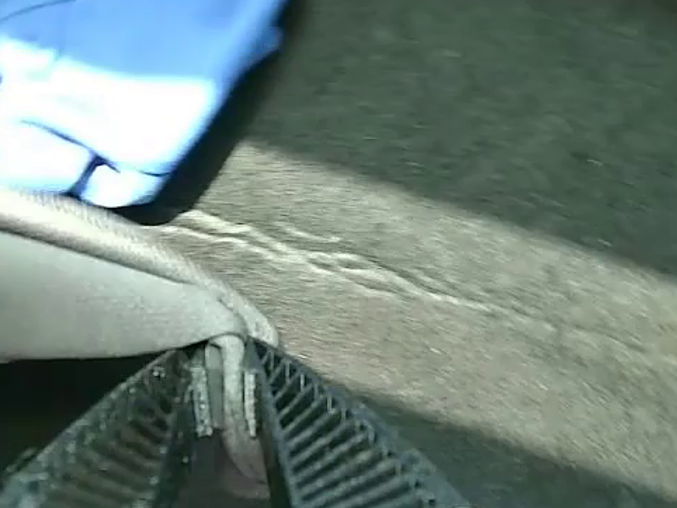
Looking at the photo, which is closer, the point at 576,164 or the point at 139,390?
the point at 139,390

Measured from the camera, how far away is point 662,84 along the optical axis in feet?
0.801

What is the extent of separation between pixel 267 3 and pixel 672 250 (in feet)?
0.576

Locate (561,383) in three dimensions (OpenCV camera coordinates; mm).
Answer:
(88, 52, 262)

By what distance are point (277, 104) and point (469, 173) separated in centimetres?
7.6

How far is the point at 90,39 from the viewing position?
209 mm

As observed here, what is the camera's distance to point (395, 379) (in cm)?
25.7

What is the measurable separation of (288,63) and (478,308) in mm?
117

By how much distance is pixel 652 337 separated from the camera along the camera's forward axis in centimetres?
26.1

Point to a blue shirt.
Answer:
(89,49)

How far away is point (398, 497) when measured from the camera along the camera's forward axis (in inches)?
3.48

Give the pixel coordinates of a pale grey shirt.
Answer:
[7,275]

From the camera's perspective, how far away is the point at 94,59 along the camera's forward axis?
0.209 m

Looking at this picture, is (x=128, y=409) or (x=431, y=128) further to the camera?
(x=431, y=128)

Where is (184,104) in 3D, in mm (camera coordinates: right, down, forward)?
(-51, -50, 209)

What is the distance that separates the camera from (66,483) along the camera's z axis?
8.6cm

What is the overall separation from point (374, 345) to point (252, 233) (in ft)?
0.215

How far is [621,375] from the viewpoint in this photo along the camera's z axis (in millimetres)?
263
